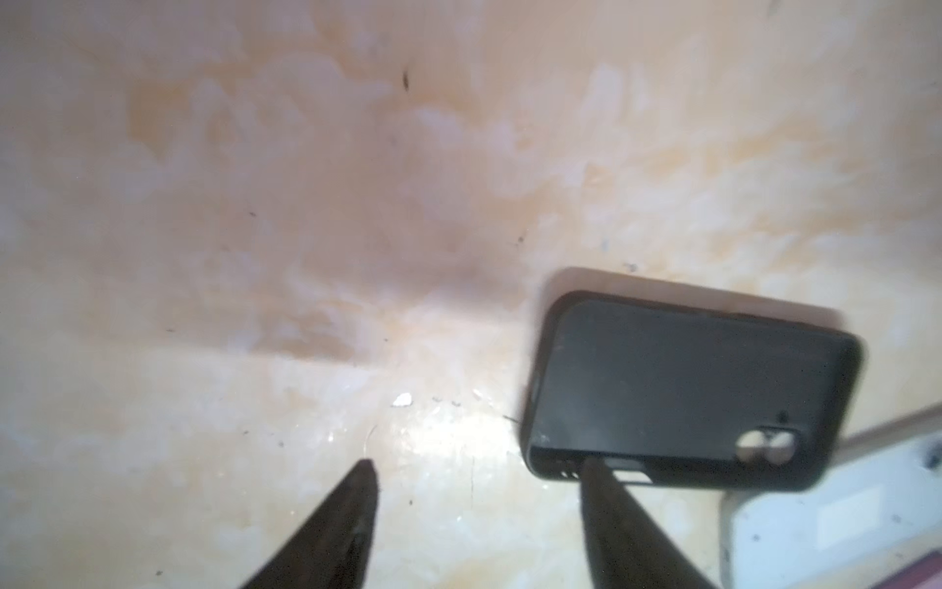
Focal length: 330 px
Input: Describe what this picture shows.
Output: A black phone case with cutouts at one end lies on a mottled beige surface beside a partly visible whitish object, with two dark gripper fingertips at the bottom edge.
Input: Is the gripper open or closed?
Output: The gripper is open, with a gap between its two dark fingers.
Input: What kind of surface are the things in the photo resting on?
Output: A beige, marble-patterned surface
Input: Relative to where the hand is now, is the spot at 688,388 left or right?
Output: Right.
